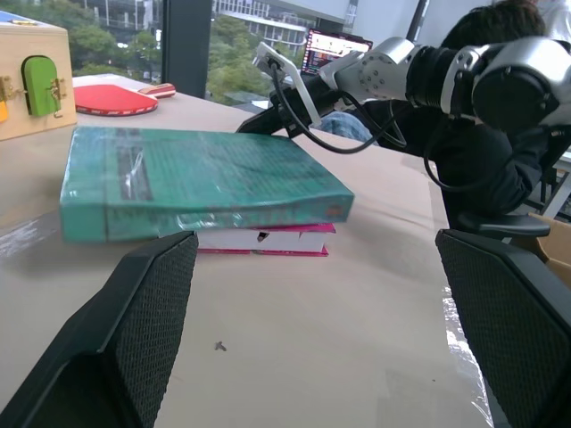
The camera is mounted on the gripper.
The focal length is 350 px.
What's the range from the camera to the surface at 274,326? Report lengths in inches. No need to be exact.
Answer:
9 inches
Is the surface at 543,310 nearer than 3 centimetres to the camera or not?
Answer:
nope
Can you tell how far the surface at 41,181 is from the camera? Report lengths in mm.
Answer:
355 millimetres
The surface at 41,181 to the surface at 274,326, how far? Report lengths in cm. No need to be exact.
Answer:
29 centimetres
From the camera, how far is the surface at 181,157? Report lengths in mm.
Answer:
335 millimetres
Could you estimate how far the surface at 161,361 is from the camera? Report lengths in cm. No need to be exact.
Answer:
7 centimetres
